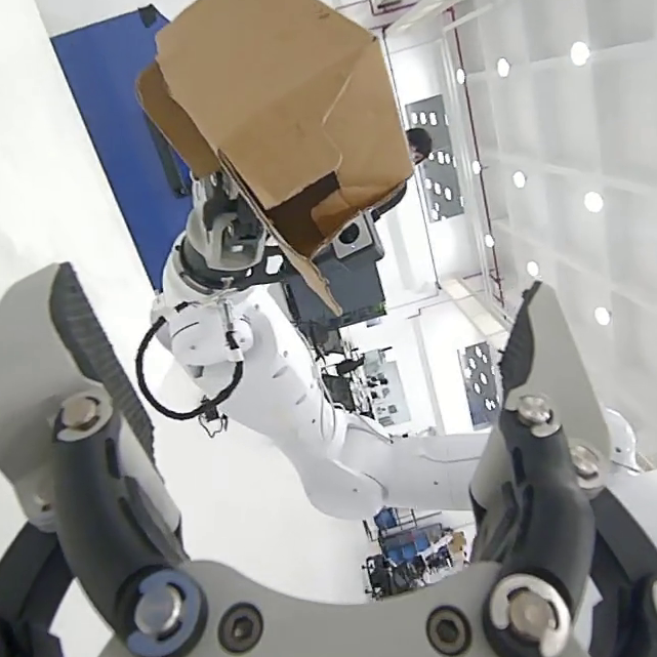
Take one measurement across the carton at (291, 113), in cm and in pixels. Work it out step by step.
True size ~ 14.2 cm
Edge pixels: (185, 9), (382, 201)
Apparent size = sqrt((382 - 185)**2 + (201 - 9)**2) = 275 px
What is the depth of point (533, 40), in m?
5.43
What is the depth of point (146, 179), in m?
0.75
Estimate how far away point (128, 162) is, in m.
0.74
